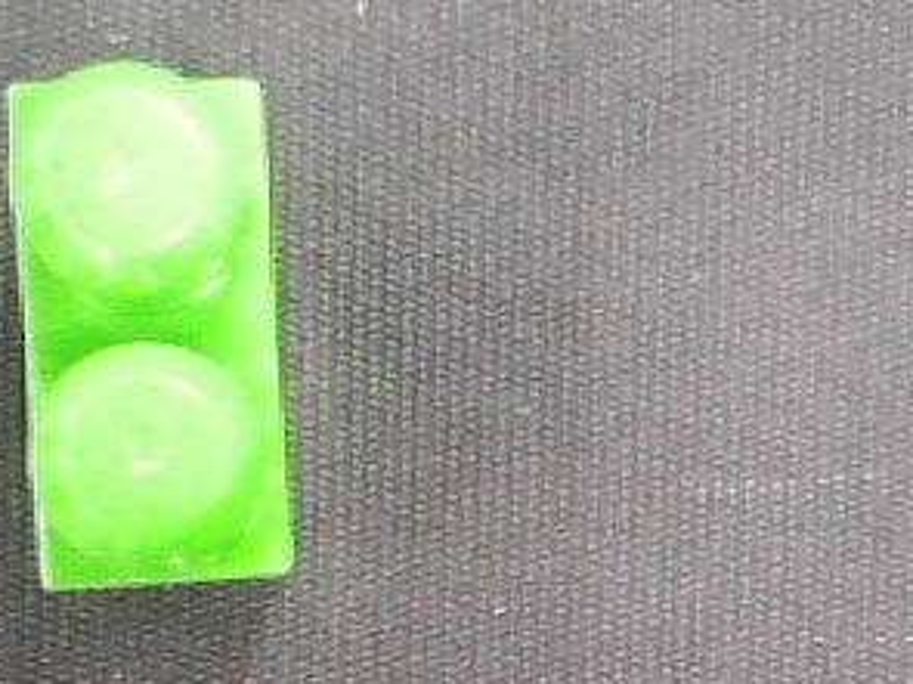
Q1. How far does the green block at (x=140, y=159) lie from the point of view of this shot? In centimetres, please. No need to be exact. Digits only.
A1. 18

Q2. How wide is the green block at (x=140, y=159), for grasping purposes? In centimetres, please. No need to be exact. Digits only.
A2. 3

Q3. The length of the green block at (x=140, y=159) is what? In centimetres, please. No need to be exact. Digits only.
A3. 6

